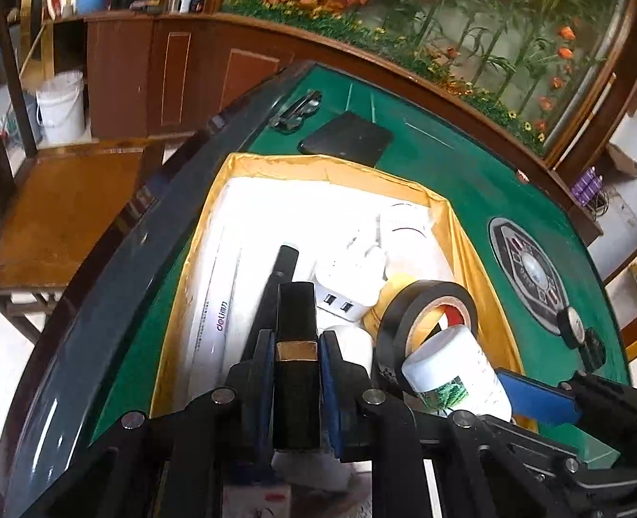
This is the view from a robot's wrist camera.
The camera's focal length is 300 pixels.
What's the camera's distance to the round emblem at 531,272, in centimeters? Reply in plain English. Measured from the camera, the round emblem at 531,272 is 31 centimeters away.
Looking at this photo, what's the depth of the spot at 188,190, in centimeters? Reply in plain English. From the lens, the spot at 188,190 is about 19 centimeters away.
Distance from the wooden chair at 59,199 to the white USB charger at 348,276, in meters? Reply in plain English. As the crow flies, the white USB charger at 348,276 to the wooden chair at 59,199 is 0.59 meters.
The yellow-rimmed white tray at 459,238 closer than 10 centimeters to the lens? No.
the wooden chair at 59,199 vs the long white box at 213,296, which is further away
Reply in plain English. Measured from the camera, the farther of the wooden chair at 59,199 and the long white box at 213,296 is the wooden chair.
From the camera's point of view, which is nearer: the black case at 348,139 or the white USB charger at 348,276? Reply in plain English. Out of the black case at 348,139 and the white USB charger at 348,276, closest to the camera is the white USB charger.
